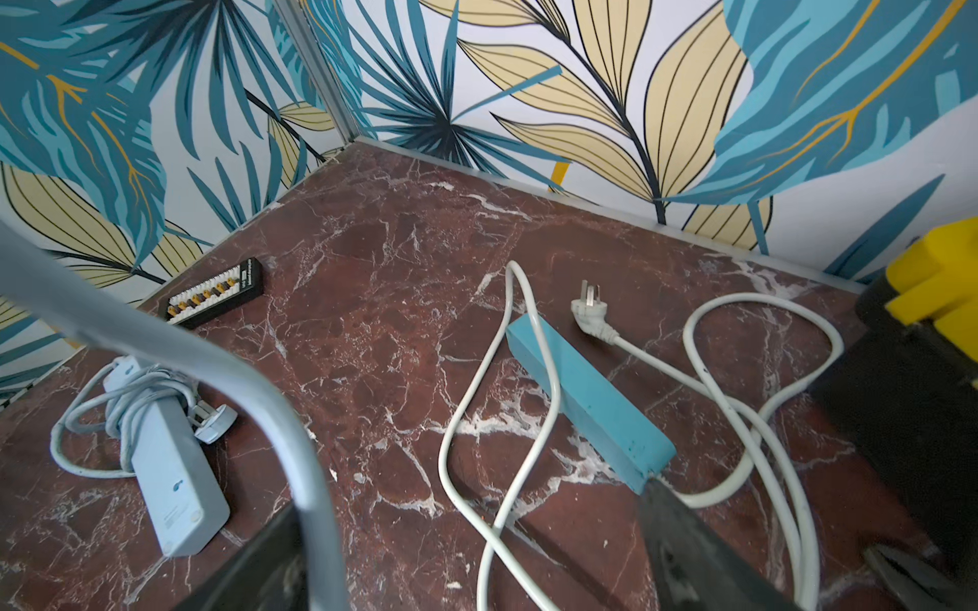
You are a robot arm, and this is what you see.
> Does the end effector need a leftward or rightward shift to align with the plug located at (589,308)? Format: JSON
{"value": "right"}
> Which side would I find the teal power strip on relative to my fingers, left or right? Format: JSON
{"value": "right"}
